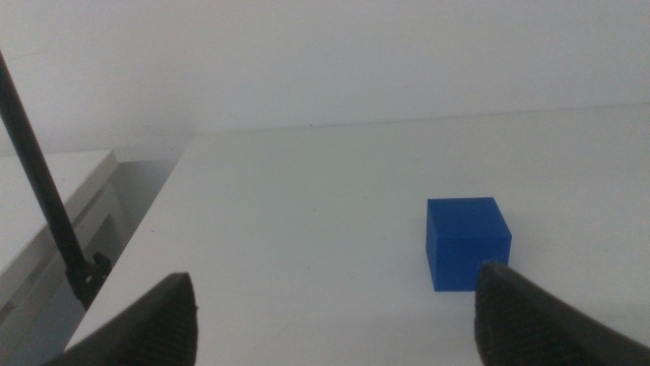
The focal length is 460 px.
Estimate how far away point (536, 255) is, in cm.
36.5
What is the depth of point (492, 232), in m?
0.31
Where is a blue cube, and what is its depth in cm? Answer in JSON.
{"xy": [467, 242], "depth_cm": 30.9}
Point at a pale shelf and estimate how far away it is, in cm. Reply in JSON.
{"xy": [85, 170], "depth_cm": 56.7}
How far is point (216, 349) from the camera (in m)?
0.31
